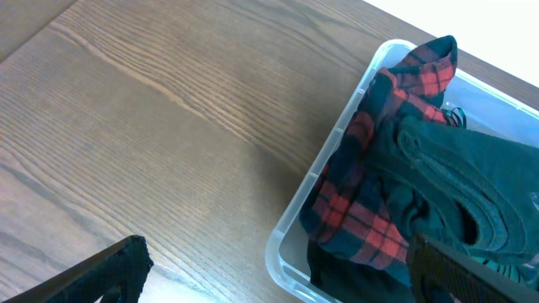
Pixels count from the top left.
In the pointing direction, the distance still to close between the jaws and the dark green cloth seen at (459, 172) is 11 centimetres.
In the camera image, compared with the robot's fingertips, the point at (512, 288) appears lower.
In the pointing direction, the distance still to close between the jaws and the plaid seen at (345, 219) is 12 centimetres.
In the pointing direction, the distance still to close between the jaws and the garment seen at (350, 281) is 10 centimetres.
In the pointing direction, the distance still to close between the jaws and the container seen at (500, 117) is 21 centimetres.
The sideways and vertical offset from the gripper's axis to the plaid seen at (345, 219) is 7 centimetres right and 9 centimetres down.
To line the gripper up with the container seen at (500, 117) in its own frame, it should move 25 centimetres right and 2 centimetres down.
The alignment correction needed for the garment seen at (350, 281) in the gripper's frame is 7 centimetres right and 14 centimetres down.
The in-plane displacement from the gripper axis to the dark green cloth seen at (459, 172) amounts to 15 centimetres right and 4 centimetres down.
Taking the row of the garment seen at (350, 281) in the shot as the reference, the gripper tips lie above it.
